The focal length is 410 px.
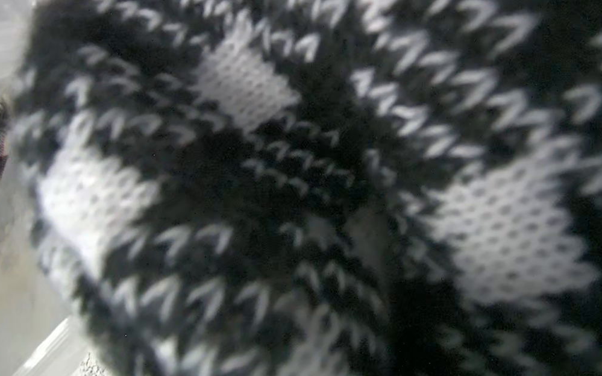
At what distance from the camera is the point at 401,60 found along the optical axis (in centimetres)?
5.2

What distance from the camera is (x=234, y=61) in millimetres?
65

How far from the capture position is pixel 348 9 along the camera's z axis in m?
0.055

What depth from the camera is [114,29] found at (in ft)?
0.216

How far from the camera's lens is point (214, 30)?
0.213 ft

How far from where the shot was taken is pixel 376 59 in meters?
0.054

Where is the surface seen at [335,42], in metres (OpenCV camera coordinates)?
(0.005, -0.020, 0.057)

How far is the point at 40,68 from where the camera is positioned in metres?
0.063

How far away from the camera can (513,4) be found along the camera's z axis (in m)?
0.047

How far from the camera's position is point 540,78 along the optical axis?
0.047 metres
